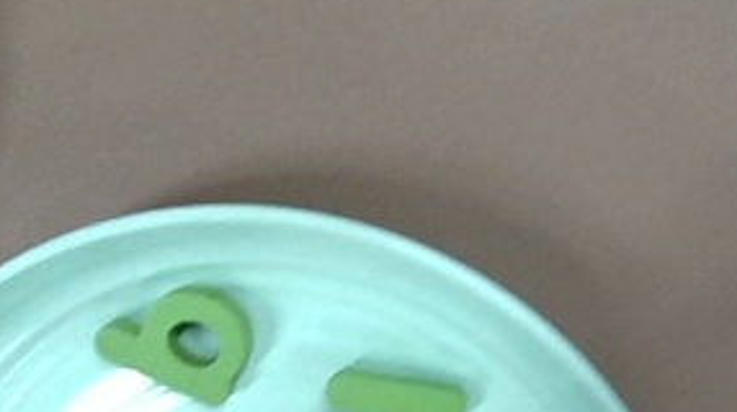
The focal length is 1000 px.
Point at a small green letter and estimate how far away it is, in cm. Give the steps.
Location: (191, 312)
Edges: (157, 380), (200, 286)
Size in pixels = √((200 − 157)² + (380 − 286)²) = 103 px
Physical size ≈ 2.4 cm
Distance = focal length × physical size ÷ size in pixels = 1000 × 2.4 ÷ 103 = 23.3 cm
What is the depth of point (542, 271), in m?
0.230
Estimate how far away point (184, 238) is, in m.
0.211
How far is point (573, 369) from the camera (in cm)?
20.5
